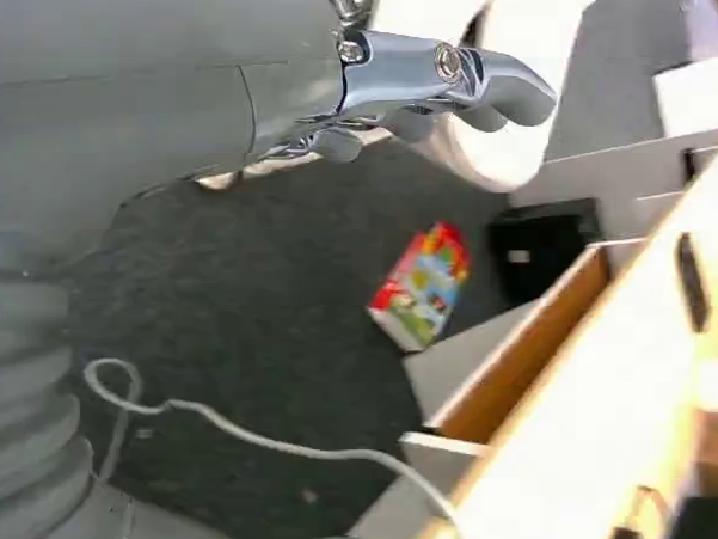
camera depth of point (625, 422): 592 mm
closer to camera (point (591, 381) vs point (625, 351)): point (591, 381)
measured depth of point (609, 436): 548 mm
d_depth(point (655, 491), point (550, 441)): 190 mm
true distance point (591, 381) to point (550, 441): 111 mm
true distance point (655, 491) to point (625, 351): 208 mm
